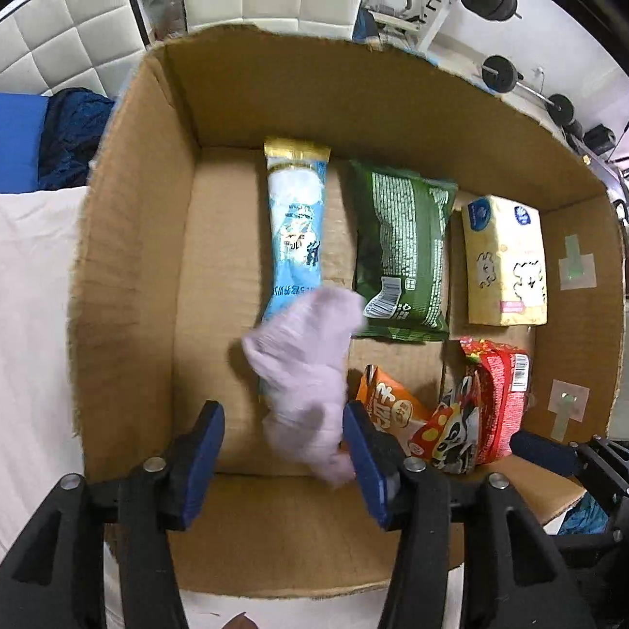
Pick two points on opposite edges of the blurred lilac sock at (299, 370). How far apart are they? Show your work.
Actual span: about 9.7 cm
Edges: (294, 463), (305, 292)
Span in the image = sqrt((305 - 294)^2 + (463 - 292)^2) = 171 px
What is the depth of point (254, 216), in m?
0.186
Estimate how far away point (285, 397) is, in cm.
15.5
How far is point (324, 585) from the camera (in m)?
0.091
